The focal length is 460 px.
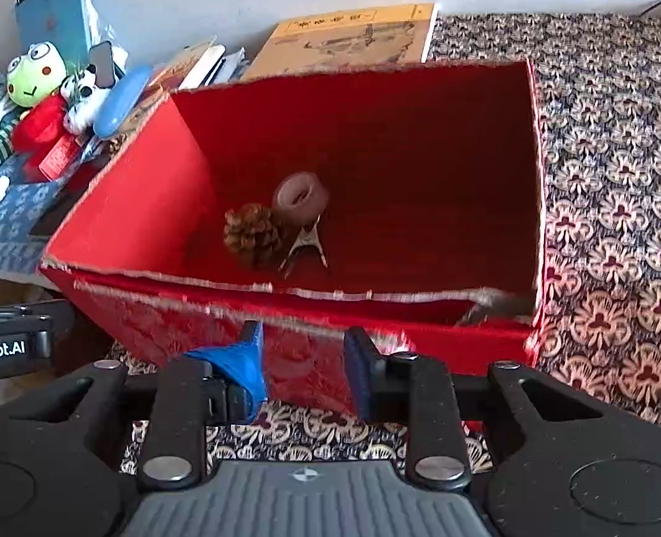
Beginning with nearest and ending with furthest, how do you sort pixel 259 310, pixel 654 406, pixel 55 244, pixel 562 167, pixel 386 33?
pixel 259 310
pixel 654 406
pixel 55 244
pixel 562 167
pixel 386 33

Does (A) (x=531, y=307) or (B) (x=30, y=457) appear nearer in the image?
(B) (x=30, y=457)

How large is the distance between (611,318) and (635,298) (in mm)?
23

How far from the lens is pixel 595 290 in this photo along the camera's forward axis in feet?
0.907

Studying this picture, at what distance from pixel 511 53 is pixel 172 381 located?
523 millimetres

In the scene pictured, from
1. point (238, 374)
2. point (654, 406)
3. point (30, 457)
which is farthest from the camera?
point (654, 406)

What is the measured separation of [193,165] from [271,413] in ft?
0.738

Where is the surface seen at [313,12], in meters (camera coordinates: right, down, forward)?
(-0.023, -0.387, 0.627)

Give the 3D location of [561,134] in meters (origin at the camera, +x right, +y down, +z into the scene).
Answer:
(0.211, -0.116, 0.369)

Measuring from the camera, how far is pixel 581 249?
0.299 metres

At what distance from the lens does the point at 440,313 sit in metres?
0.169

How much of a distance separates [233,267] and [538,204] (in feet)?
0.852

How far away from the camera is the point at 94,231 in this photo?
0.969 ft

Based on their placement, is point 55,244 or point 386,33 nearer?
point 55,244

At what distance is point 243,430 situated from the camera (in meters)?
0.291

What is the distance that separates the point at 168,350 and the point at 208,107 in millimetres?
196

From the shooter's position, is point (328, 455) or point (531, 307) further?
point (328, 455)

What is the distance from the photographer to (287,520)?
5.0 centimetres

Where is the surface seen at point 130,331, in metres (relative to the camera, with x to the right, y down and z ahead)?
(-0.127, 0.043, 0.277)

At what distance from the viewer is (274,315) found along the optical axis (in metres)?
0.184

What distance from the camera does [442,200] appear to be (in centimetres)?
35.7

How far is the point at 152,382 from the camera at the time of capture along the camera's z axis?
8.6cm

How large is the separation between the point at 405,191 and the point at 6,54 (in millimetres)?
1112
